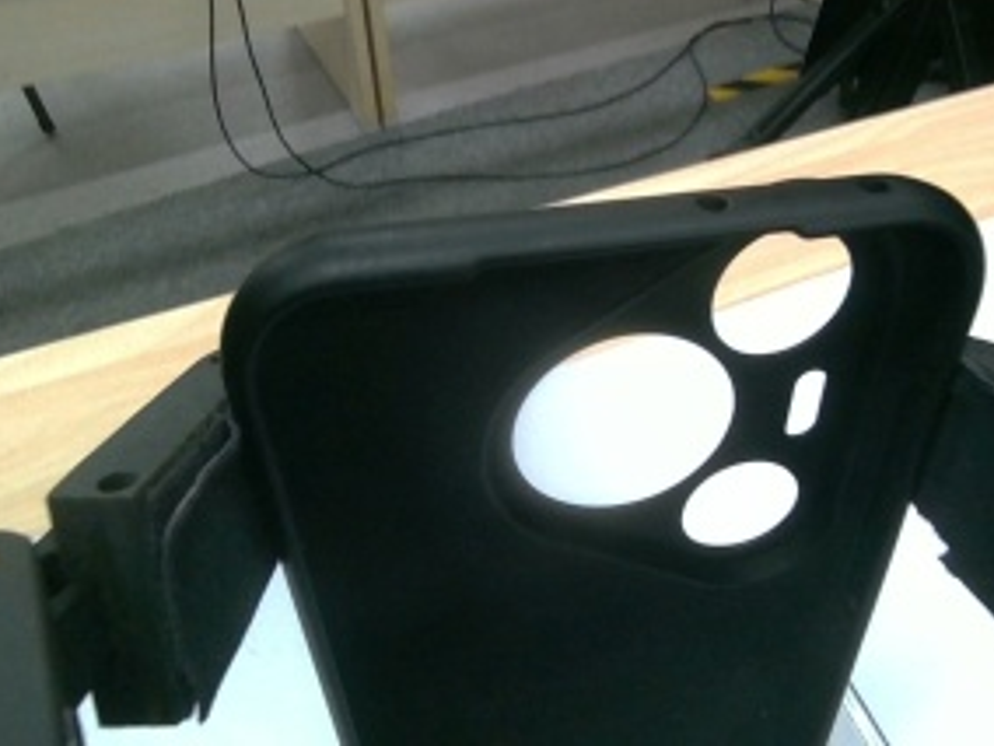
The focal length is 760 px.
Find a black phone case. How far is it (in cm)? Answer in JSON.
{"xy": [523, 618], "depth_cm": 9.4}
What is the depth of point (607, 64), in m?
1.72
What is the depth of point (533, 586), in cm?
9.2
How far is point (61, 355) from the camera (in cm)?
29.3
